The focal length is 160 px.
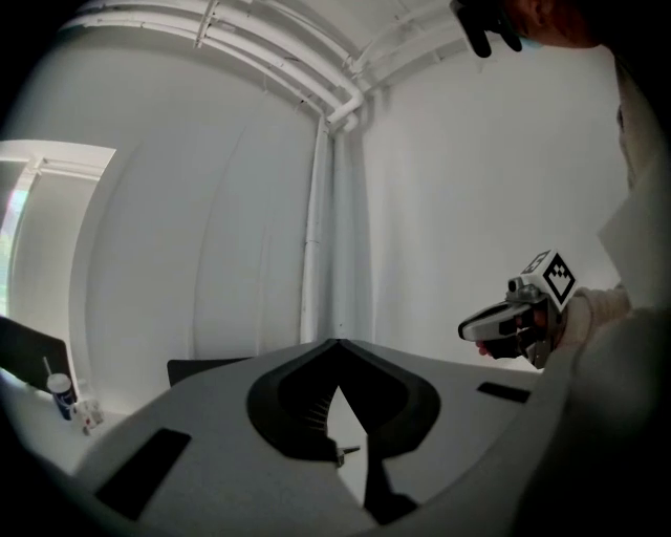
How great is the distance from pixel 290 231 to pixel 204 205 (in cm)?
45.2

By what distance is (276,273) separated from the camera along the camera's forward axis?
0.772 metres

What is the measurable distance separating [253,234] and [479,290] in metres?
1.195

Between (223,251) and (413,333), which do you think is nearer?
(223,251)

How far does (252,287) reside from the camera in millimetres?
679

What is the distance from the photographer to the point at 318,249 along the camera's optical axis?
0.865m

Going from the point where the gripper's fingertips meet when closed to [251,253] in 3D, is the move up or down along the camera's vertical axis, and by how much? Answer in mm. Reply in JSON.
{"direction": "up", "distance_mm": 113}

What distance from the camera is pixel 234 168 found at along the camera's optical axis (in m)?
0.657

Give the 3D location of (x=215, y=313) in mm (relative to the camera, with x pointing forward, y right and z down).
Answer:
(552, -503, 198)

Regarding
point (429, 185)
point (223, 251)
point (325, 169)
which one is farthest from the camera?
point (325, 169)

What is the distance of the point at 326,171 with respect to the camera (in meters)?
1.133

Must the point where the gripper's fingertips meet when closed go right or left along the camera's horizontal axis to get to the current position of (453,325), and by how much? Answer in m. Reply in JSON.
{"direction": "right", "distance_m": 0.632}

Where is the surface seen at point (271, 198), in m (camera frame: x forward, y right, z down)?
(0.794, -0.356, -0.369)

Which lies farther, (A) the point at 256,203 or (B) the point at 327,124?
(B) the point at 327,124

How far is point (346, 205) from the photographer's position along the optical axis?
45.30 inches

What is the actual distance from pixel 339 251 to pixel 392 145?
3.586ft

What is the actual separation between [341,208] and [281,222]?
0.460 metres

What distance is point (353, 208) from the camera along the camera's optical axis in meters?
1.313

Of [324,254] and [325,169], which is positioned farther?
[325,169]

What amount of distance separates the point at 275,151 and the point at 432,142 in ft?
3.782

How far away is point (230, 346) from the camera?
56.6 centimetres

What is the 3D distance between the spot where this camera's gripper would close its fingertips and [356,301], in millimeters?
1065

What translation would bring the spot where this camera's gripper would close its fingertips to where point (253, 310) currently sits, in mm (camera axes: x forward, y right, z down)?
(557, -390, 155)

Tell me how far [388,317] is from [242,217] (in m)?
1.015

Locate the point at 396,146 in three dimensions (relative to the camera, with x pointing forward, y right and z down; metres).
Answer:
(1.122, 0.524, -1.031)

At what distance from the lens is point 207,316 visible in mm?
526

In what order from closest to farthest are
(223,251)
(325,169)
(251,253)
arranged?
(223,251) < (251,253) < (325,169)
